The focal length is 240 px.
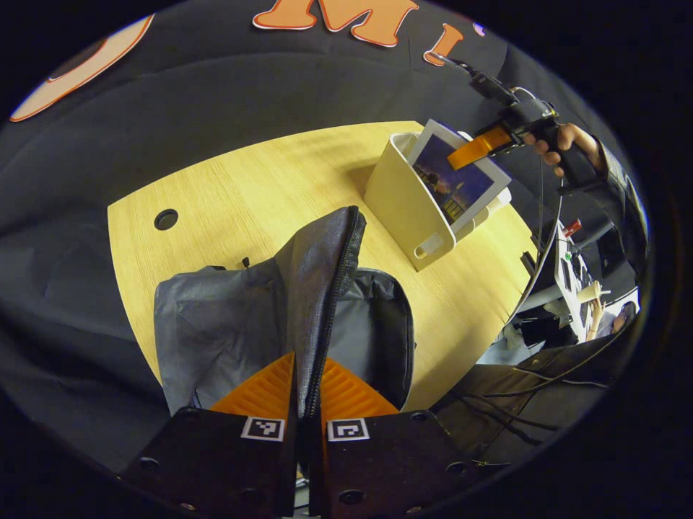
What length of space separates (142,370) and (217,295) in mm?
642

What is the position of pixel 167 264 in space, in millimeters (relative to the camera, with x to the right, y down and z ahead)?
(-325, 8, 332)

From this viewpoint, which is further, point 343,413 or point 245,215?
point 245,215

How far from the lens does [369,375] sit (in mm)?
348

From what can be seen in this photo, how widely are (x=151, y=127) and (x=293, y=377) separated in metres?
0.499

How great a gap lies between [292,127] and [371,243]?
1.397ft

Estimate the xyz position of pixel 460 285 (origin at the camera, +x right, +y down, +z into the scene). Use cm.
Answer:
(27.8, 6.6, 50.9)

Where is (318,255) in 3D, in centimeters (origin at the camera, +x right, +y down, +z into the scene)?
(-1.6, -0.3, 13.3)

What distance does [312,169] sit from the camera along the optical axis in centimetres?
52.3

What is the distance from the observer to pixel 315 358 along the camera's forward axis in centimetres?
10.4

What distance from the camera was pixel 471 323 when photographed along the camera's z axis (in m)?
0.476

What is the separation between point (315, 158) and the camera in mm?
544

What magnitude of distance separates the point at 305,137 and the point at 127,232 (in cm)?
55.0

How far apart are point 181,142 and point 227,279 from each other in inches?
14.17

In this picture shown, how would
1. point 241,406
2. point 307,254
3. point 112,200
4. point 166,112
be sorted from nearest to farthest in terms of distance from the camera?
point 241,406
point 307,254
point 166,112
point 112,200

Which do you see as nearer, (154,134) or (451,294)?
(154,134)

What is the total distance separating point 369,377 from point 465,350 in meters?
0.253

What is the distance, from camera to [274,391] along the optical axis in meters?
0.087

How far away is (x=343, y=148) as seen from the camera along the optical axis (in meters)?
0.594

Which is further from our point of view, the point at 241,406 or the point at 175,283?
the point at 175,283

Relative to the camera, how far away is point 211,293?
1.031 ft

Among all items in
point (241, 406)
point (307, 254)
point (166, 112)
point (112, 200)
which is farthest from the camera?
point (112, 200)

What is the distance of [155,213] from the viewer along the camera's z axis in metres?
0.361
